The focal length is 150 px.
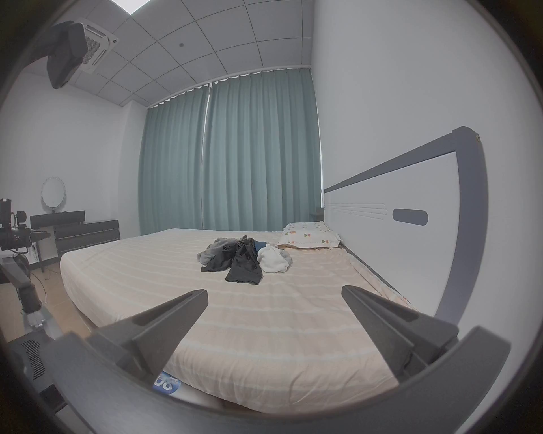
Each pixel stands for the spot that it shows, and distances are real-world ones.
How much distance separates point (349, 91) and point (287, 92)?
1.560 m

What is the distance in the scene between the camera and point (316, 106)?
1.684 meters

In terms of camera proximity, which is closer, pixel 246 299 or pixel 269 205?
pixel 246 299

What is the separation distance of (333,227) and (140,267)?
52.61 inches

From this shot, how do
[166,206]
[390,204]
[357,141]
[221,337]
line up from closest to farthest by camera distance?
[221,337]
[390,204]
[357,141]
[166,206]

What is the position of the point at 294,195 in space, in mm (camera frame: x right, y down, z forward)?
(314, -290, 1907)

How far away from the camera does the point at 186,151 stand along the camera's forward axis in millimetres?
2040

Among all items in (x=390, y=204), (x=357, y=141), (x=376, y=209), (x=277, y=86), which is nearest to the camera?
(x=390, y=204)

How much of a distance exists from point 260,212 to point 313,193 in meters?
0.745

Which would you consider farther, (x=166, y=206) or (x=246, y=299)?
(x=166, y=206)

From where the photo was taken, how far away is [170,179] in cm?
212.5

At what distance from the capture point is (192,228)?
2.136 metres

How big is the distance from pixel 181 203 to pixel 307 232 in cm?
206.5

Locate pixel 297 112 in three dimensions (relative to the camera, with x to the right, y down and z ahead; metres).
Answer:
(0.377, -1.461, 1.763)

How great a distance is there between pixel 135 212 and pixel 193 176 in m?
1.581

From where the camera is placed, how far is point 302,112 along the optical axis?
5.754 feet

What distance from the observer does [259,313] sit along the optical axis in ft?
1.192

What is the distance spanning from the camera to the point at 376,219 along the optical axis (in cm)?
52.2

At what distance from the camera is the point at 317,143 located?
69.64 inches

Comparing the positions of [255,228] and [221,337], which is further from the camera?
[255,228]

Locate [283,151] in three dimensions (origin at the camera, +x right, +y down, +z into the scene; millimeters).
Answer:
(171, -883, 1853)

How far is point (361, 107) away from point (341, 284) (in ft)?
2.709

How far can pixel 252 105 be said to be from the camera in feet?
6.012
